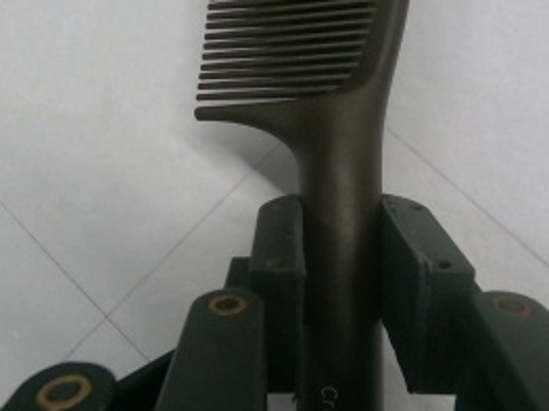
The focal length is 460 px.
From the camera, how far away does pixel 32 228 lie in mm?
134

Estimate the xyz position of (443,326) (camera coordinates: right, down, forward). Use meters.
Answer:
(0.027, 0.019, 0.070)

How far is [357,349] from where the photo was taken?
0.272 ft

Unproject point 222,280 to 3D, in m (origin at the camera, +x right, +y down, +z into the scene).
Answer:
(-0.014, 0.021, 0.127)

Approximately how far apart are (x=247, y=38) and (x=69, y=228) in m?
0.077

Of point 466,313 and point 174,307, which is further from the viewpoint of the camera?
point 174,307

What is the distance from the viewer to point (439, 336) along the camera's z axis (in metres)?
0.071

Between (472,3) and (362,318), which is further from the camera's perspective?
(472,3)

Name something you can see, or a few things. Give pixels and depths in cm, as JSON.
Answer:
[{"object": "dark comb", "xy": [326, 78], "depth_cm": 8.9}]

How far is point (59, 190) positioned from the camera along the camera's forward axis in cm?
13.5

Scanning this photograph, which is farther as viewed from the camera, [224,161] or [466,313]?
[224,161]

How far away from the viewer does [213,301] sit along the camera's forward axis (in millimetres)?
71

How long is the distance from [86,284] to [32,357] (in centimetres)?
2.4

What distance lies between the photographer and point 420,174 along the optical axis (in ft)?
0.417

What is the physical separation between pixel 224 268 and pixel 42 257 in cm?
5.2

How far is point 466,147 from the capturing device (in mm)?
127

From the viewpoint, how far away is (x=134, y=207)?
5.22 inches

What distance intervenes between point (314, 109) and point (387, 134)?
1.91 inches
